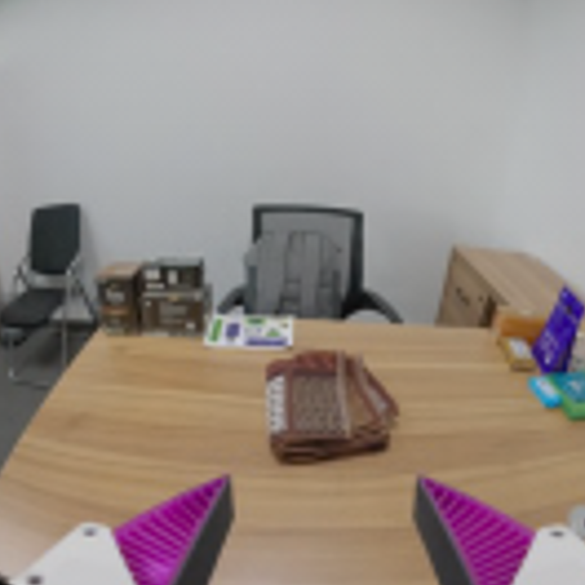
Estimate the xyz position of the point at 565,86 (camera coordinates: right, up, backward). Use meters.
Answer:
(1.202, 1.008, -1.248)

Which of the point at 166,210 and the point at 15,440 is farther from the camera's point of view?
the point at 166,210

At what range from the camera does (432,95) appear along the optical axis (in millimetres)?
1680

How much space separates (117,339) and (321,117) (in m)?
1.421

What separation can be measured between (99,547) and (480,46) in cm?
226.0

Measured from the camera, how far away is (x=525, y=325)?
0.830 metres

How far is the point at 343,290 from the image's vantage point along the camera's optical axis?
144.3 centimetres

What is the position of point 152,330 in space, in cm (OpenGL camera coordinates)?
(-31.2, -7.7, -82.4)

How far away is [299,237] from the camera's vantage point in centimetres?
132.6

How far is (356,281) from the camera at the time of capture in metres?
1.439

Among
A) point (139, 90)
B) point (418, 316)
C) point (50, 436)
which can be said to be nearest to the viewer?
point (50, 436)

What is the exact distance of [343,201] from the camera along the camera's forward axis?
1.907 meters

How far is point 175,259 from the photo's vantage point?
806mm

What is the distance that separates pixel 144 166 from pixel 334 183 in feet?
3.189

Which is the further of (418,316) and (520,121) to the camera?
(418,316)

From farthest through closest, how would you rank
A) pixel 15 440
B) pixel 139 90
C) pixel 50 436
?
pixel 139 90
pixel 15 440
pixel 50 436

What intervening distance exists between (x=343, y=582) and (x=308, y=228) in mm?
1217

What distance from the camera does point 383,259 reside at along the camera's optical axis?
2.029m

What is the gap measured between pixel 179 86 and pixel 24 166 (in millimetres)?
1043

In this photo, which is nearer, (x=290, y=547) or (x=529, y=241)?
(x=290, y=547)

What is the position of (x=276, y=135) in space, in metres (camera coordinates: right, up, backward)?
(-0.087, 0.764, -1.773)

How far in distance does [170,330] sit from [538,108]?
1.923 m

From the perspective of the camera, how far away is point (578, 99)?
3.846 feet
